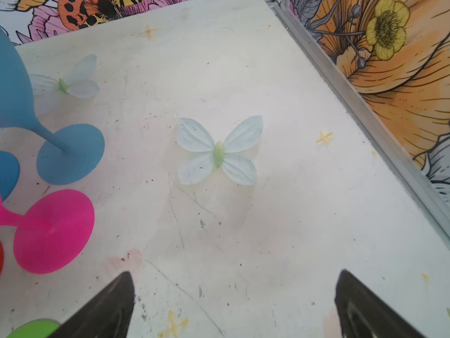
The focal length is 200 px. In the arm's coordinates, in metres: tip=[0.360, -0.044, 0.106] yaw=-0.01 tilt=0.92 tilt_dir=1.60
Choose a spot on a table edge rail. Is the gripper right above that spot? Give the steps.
Table edge rail: pixel (391, 148)
Spot straight below the gripper: (237, 277)
Error right in the picture ≈ 0.193 m
Error up in the picture ≈ 0.131 m
Picture right, in the arm's axes = (cos(yaw), sin(yaw)) = (cos(-0.01), sin(-0.01)) = (1.000, -0.010)
Picture up, in the arm's axes = (-sin(yaw), cos(yaw)) = (0.010, 1.000)
Move = error right × picture right + error up × picture up = 0.193 × (1.000, -0.010) + 0.131 × (0.010, 1.000) = (0.194, 0.129) m
Target = tip + move = (0.360, -0.044) + (0.194, 0.129) = (0.554, 0.085) m
Length of the move = √(0.194² + 0.129²) = 0.233 m
Lined up (within 0.02 m)? 0.233 ≥ 0.02, so no
